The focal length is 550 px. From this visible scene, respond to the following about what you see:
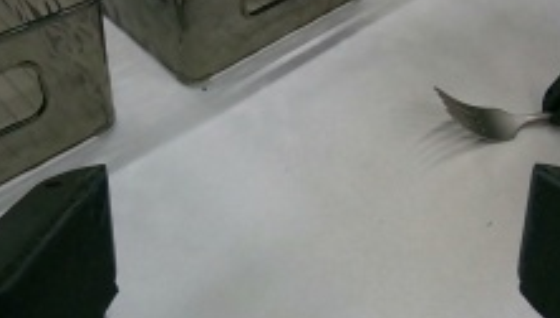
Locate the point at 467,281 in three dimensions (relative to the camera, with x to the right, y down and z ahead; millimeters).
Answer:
(83, 54, 242)

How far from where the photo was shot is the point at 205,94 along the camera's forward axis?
0.294m

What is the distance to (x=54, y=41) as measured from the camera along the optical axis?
211 mm

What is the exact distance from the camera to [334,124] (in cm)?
29.1

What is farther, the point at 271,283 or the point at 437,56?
the point at 437,56

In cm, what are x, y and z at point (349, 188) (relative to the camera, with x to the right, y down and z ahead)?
(3.4, 1.4, 26.7)

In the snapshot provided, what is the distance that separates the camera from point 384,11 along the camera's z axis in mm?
361

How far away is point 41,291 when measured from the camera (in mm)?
73

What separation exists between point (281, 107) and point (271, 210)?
67mm

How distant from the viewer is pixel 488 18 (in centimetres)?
36.9

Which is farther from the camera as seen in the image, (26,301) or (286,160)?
(286,160)

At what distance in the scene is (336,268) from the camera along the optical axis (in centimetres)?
23.9

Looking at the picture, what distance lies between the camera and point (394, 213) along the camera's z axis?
10.25 inches

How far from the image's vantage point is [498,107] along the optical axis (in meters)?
0.316

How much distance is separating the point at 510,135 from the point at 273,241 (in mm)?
150

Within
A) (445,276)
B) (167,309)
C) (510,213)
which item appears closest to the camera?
(167,309)

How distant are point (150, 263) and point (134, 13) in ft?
0.464

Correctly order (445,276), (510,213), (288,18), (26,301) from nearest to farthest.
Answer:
1. (26,301)
2. (445,276)
3. (510,213)
4. (288,18)

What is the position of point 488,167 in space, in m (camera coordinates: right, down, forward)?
(0.108, 0.005, 0.285)

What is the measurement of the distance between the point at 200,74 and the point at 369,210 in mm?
114

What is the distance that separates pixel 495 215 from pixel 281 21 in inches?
6.15

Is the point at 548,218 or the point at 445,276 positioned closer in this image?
the point at 548,218

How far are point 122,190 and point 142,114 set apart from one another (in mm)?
48
